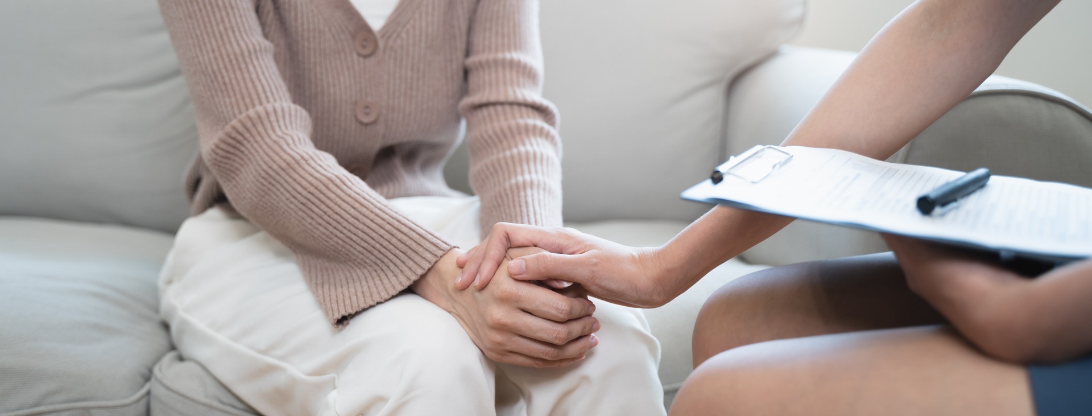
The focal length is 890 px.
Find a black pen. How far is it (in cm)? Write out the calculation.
Pixel: (954, 190)
Opposite edges: (917, 209), (988, 173)
Size in the image = √((988 - 917)² + (209 - 173)²) = 80 px
Physical size ≈ 7.7 cm
Distance = focal length · physical size / size in the image = 890 · 7.7 / 80 = 85.7 cm
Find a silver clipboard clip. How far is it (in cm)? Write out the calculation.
Pixel: (752, 164)
Opposite edges: (709, 177), (791, 154)
Size in the image = √((791 - 709)² + (177 - 154)²) = 85 px
Physical size ≈ 9.4 cm
Distance = focal length · physical size / size in the image = 890 · 9.4 / 85 = 98.4 cm
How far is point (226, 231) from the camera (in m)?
1.448
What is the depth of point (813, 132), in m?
1.109
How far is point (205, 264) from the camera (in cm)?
138.1
